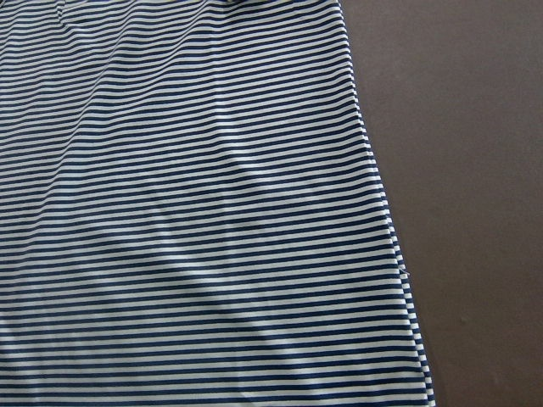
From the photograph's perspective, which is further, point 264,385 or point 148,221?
point 148,221

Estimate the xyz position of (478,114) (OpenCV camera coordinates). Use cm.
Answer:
(14.7, -6.2, 28.0)

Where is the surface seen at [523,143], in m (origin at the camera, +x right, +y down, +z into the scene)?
(0.173, -0.040, 0.269)

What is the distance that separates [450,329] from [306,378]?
97mm

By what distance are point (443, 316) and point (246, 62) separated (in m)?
0.247

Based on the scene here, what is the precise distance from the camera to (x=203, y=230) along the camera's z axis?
297 millimetres

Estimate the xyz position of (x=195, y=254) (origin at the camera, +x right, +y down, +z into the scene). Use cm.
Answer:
(-5.8, 3.9, 29.3)

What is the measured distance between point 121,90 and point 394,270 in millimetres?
274

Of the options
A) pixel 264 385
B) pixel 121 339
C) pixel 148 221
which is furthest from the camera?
pixel 148 221

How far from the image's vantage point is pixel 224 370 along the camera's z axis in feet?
0.877

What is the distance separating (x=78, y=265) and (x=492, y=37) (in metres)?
0.361

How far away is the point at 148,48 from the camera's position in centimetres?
35.5

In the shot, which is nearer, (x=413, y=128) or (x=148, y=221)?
(x=413, y=128)

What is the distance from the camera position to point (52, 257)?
31.6cm

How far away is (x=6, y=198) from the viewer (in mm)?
341

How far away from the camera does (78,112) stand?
353 millimetres

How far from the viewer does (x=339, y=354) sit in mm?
256

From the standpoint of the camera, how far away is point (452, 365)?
9.66 inches

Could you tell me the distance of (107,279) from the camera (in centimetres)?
30.0

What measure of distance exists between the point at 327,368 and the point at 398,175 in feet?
0.462

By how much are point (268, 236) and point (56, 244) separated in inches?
6.93

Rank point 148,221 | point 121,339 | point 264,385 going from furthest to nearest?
point 148,221 > point 121,339 > point 264,385
